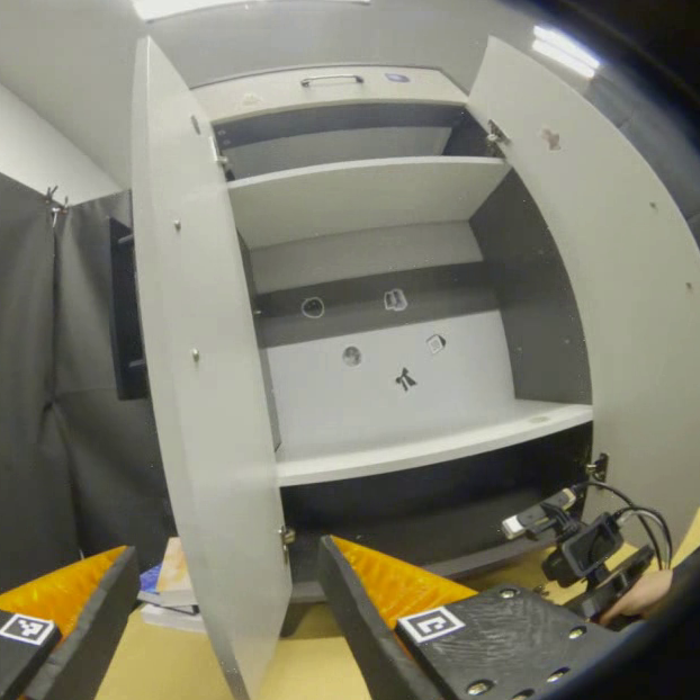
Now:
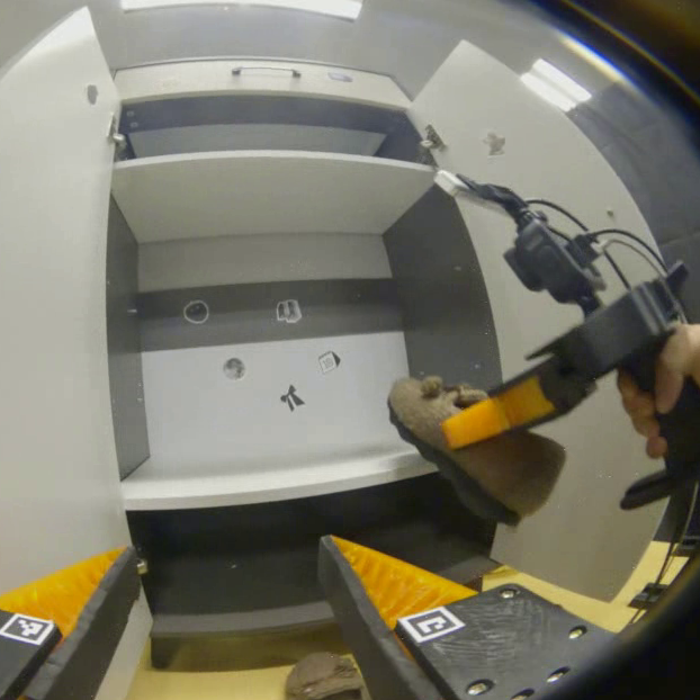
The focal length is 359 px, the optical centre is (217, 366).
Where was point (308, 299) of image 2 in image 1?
[411, 288]
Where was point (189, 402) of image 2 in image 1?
[317, 389]
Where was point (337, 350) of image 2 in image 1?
[442, 333]
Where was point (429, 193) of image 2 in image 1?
[504, 181]
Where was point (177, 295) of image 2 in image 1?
[293, 294]
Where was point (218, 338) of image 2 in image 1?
[335, 329]
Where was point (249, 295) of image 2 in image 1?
[359, 289]
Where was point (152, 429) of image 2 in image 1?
[285, 415]
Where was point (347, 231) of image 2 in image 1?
[435, 221]
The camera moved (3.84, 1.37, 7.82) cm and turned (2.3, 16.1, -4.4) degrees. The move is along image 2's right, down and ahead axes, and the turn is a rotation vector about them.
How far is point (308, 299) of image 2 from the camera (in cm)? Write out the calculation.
Same point in image 1: (411, 288)
Lens distortion: too large to triangulate
Estimated depth ≈ 59.4 cm
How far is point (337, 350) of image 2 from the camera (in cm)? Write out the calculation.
Same point in image 1: (442, 333)
Lens distortion: too large to triangulate
Estimated depth ≈ 59.6 cm
